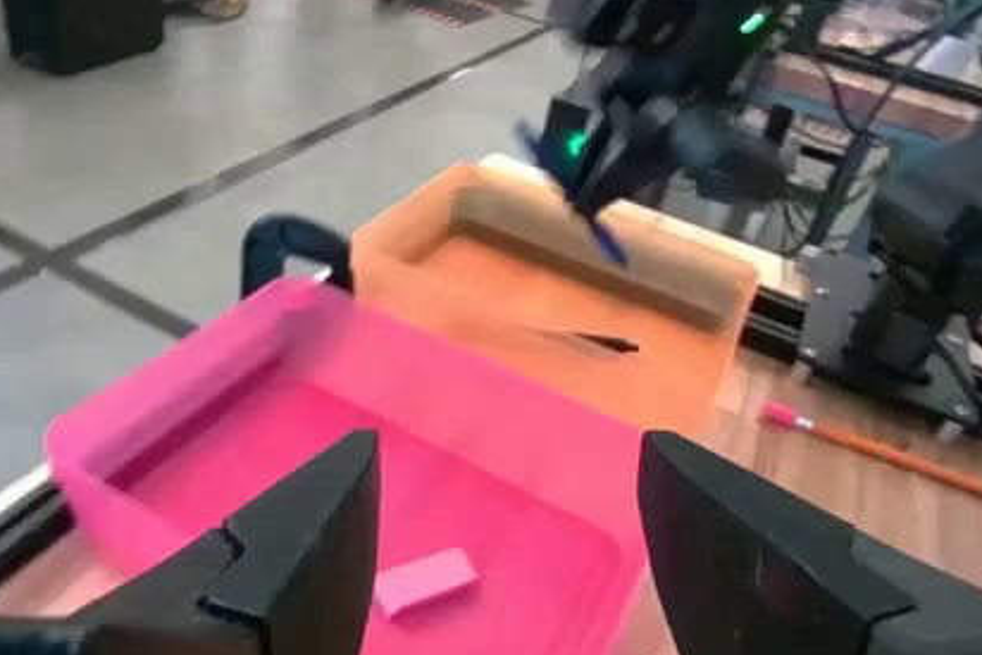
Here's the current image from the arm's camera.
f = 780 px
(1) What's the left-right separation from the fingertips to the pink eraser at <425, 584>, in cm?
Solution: left: 2.4
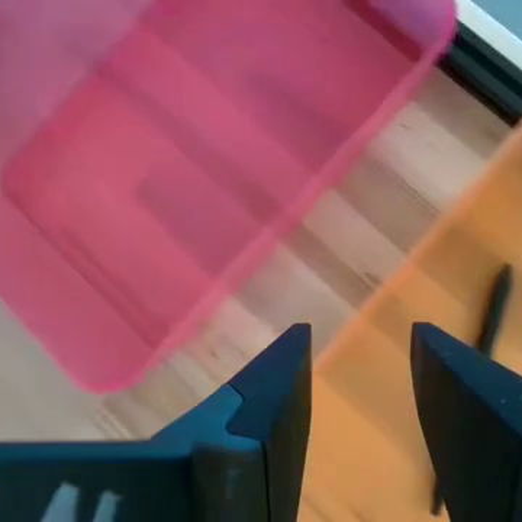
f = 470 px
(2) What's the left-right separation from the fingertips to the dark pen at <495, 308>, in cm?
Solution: right: 9.0
